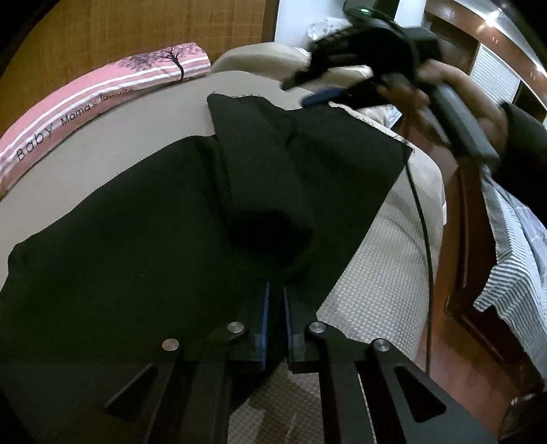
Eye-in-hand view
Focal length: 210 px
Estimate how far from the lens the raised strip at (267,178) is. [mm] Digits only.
158
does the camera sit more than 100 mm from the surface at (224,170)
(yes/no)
yes
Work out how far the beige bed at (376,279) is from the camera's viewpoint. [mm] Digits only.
146
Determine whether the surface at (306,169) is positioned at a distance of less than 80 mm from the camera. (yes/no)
no
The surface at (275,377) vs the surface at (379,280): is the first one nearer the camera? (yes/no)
yes
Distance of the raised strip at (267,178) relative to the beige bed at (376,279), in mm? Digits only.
115
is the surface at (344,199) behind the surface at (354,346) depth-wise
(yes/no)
yes
